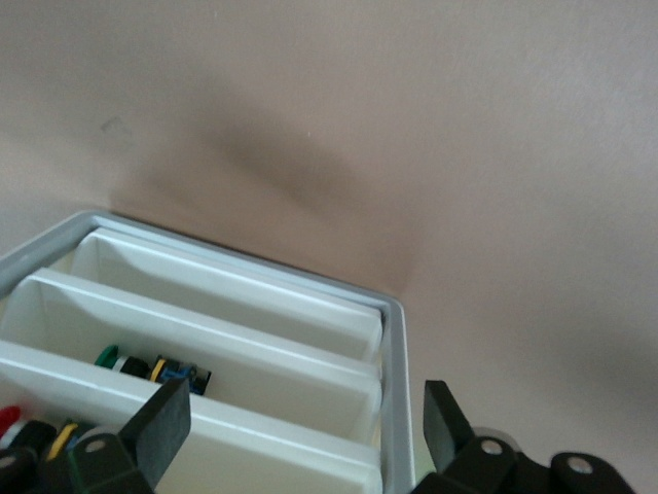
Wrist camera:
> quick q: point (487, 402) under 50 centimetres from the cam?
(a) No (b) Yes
b
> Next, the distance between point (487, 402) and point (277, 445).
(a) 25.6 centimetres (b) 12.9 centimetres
a
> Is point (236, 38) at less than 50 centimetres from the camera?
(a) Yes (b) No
a
